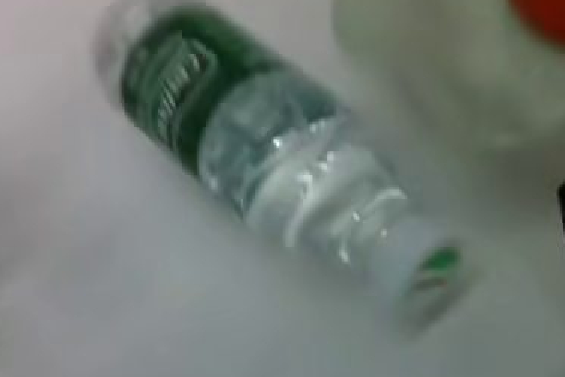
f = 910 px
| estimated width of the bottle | 6 cm. |
